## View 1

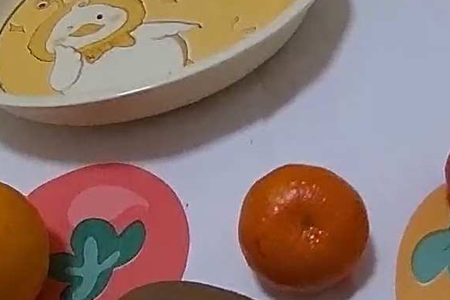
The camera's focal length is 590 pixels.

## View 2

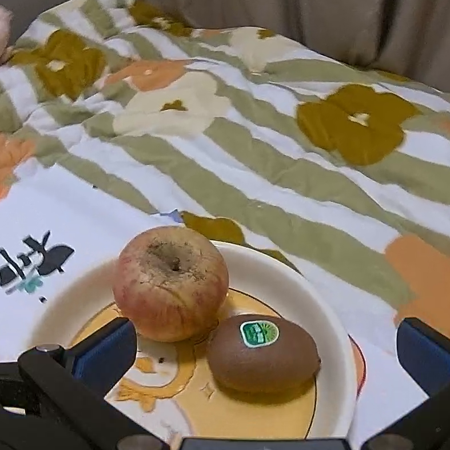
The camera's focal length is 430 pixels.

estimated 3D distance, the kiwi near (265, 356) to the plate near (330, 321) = 0.049 meters
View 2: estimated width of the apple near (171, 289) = 0.069 meters
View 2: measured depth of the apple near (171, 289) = 0.231 meters
